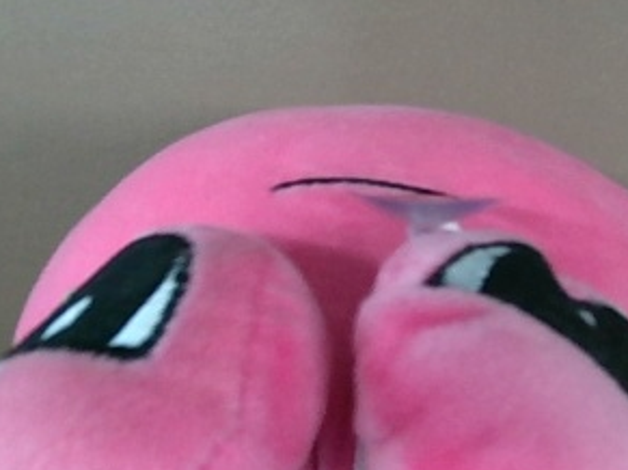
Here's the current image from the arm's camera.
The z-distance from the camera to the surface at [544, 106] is 0.265 m.
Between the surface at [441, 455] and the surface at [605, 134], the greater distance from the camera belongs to the surface at [605, 134].
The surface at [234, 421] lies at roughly 0.111 m from the camera.
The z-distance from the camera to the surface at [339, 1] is 0.270 m.
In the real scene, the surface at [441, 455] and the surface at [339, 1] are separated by 0.194 m, point to point.
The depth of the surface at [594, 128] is 0.264 m.
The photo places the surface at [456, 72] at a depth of 0.268 m.
